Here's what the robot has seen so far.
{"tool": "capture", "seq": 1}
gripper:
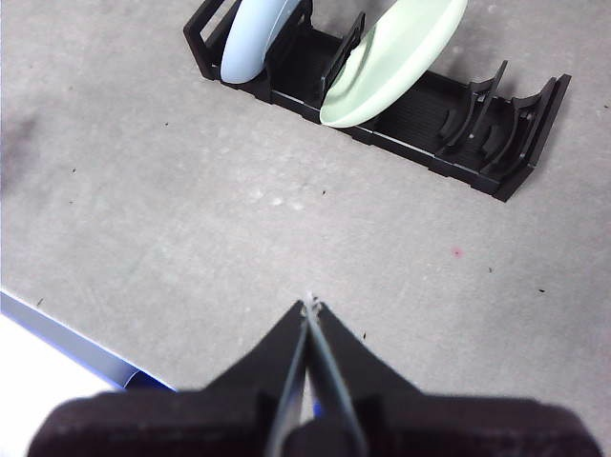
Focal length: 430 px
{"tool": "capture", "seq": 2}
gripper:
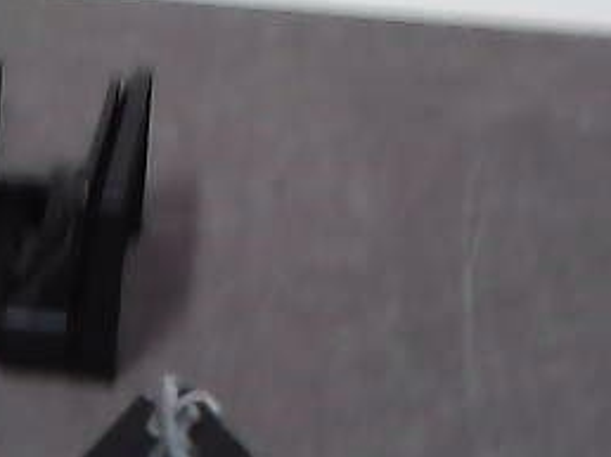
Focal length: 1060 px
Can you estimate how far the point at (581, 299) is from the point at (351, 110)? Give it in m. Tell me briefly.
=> Looks like 0.199 metres.
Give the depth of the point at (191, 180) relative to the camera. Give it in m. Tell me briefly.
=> About 0.530 metres from the camera.
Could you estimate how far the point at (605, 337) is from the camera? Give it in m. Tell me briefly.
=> About 0.458 metres from the camera.
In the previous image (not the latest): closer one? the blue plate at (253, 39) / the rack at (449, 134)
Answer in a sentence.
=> The blue plate is closer.
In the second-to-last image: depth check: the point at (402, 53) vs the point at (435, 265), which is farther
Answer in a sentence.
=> It would be the point at (435, 265).
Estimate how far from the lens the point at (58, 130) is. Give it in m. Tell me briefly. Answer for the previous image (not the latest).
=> Maybe 0.539 metres.
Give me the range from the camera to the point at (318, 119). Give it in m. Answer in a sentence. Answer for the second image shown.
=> I'd estimate 0.612 metres.
